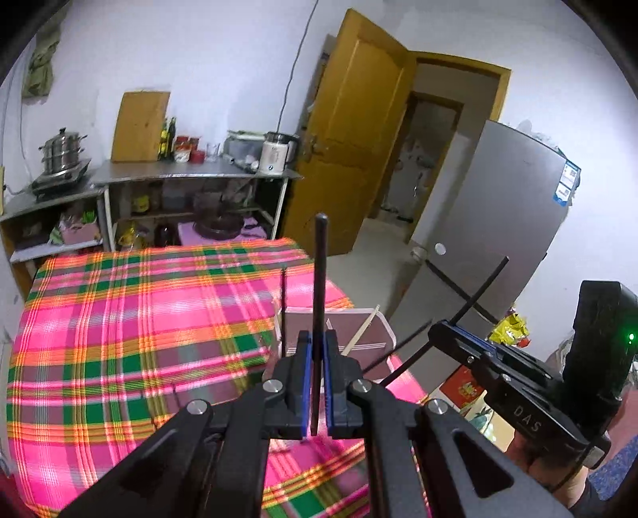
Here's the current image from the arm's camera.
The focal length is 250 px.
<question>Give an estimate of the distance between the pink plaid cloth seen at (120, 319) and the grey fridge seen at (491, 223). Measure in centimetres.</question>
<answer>Approx. 123 centimetres.</answer>
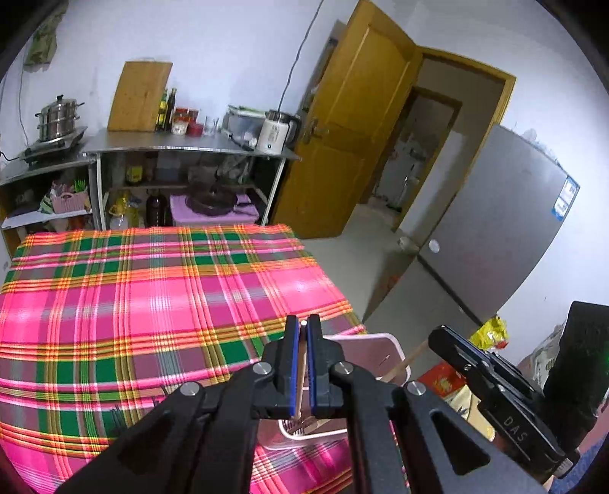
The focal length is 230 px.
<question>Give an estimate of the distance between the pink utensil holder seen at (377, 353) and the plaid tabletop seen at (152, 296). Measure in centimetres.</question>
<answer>Approx. 35 centimetres.</answer>
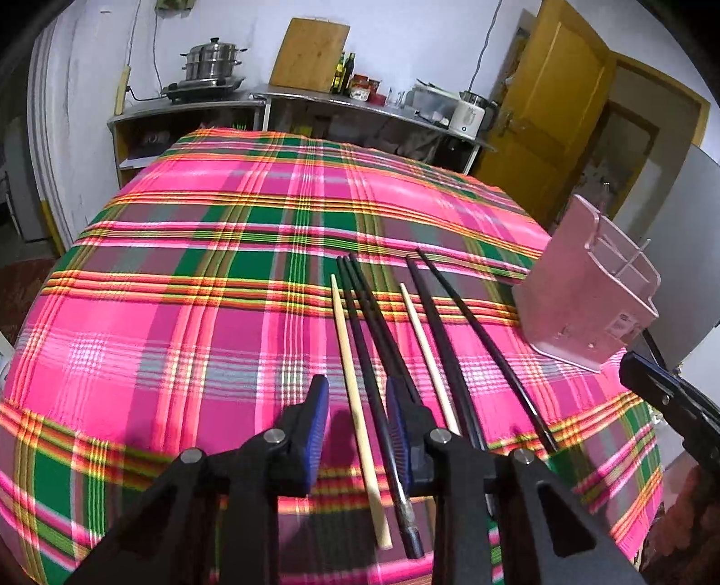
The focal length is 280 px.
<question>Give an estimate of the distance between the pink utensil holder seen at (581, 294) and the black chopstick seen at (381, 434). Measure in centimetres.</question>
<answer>Approx. 20 centimetres.</answer>
